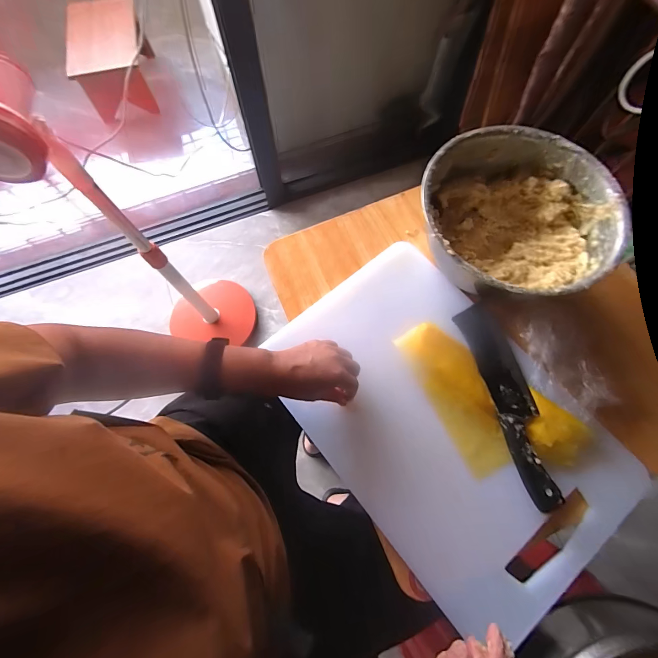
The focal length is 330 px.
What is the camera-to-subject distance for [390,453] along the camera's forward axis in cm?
45.9

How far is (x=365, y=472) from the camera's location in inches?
17.78

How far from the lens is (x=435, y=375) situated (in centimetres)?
46.6

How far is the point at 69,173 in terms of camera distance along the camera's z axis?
495 millimetres

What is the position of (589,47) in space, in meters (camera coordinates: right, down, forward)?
(0.610, -0.660, 0.782)

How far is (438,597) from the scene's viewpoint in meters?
0.405

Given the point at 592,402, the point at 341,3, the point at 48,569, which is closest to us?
the point at 48,569

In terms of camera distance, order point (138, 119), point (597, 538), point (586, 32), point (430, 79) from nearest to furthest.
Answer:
point (597, 538), point (586, 32), point (430, 79), point (138, 119)

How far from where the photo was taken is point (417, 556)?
41.9cm

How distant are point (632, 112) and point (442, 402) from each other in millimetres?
771

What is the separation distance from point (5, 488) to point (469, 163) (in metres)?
0.635

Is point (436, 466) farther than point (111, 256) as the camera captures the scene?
No

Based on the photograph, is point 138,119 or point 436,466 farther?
point 138,119

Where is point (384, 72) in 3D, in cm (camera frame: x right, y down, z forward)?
(19.4, -90.1, 117.2)

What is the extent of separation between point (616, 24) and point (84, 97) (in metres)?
1.674

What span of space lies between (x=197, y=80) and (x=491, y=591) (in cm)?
188.8

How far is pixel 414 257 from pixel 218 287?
724 millimetres

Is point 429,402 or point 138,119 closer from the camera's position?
point 429,402

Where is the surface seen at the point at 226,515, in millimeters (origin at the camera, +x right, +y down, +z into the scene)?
(-86, 156, 279)

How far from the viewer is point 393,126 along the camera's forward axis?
1.292m

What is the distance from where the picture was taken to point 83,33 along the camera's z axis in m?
1.240

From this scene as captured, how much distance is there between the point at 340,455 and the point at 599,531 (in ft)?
1.126

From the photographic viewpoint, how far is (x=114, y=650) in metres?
0.168
